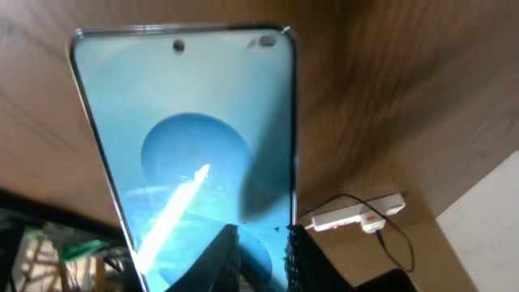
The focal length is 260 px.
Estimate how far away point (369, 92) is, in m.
0.27
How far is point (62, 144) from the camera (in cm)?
25.2
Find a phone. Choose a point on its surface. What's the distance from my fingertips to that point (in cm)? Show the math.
Where the fingertips would meet: at (258, 239), depth ≈ 9.5 cm
Phone: at (186, 88), depth ≈ 8.4 cm
Ahead = object depth - fingertip depth = 8.4 - 9.5 = -1.1 cm
Right of the fingertips ≈ -2.3 cm
Down from the fingertips ≈ -5.2 cm
Distance = √(ahead² + right² + down²) = √((-1.1)² + (-2.3)² + (-5.2)²) = 5.8 cm
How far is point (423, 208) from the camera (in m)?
0.76
